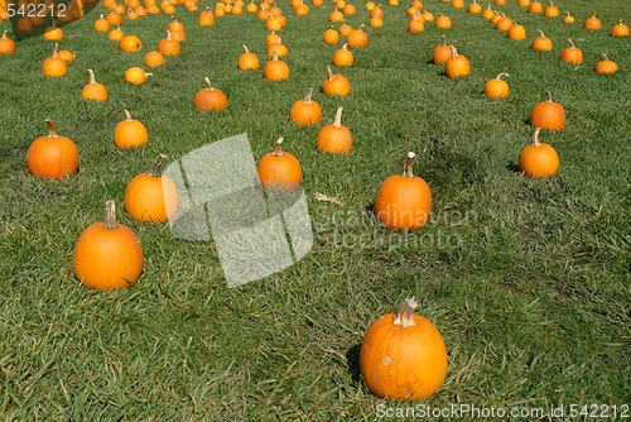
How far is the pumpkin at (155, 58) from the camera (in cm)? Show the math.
Opposite edges: (143, 59), (164, 59)
True size: about 35.5 cm
Size in pixels = 164 - 143 = 21 px
Focal length: about 600 px
Distance = focal length * true size / size in pixels = 600 * 35.5 / 21 = 1014.3 cm
